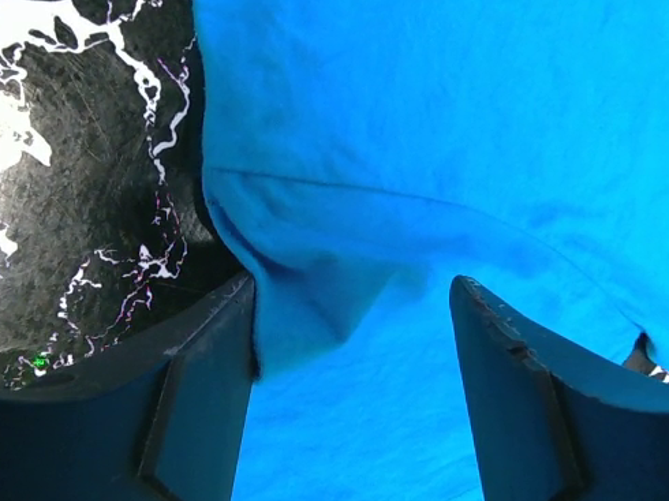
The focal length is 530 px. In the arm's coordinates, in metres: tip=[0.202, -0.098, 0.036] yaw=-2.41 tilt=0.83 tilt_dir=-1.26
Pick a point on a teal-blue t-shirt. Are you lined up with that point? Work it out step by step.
Teal-blue t-shirt: at (530, 94)
Spot straight below the gripper: (333, 278)
Offset right in the picture: about 0.076 m
Offset up in the picture: about 0.061 m
Picture right, in the arm's axes = (cos(yaw), sin(yaw)) = (cos(-2.41), sin(-2.41)) = (-0.744, -0.668)
Picture up, in the arm's axes = (-sin(yaw), cos(yaw)) = (0.668, -0.744)
Move = offset right * picture right + offset up * picture up = 0.076 * (-0.744, -0.668) + 0.061 * (0.668, -0.744) = (-0.016, -0.096) m
New position = tip + move = (0.202, -0.098) + (-0.016, -0.096) = (0.186, -0.194) m
Distance to move = sqrt((-0.016)^2 + (-0.096)^2) = 0.097 m
Lined up (within 0.02 m)? 0.097 >= 0.02, so no
